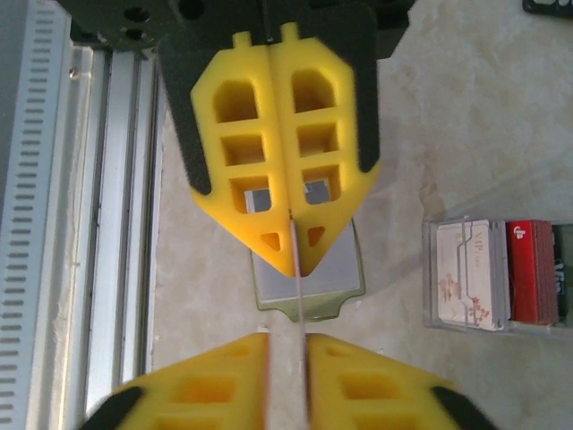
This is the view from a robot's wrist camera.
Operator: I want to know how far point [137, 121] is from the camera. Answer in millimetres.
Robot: Close to 355 millimetres.
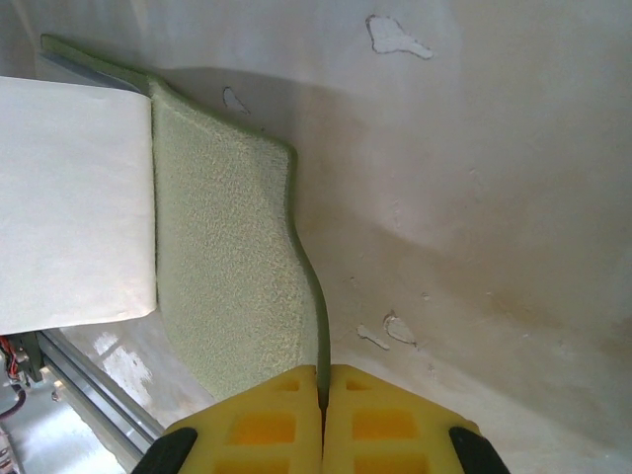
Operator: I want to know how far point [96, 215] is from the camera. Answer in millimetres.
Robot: Close to 137 millimetres.
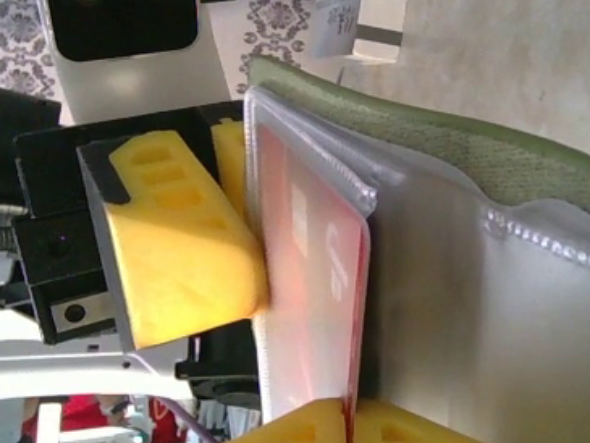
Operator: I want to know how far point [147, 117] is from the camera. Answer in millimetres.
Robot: Close to 191 millimetres.
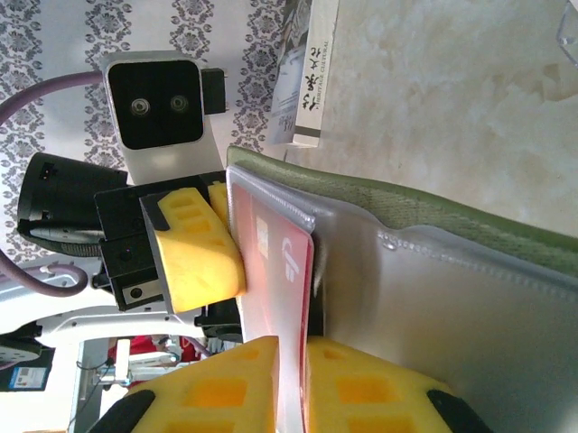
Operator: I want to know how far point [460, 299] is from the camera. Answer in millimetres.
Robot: Close to 64 millimetres.
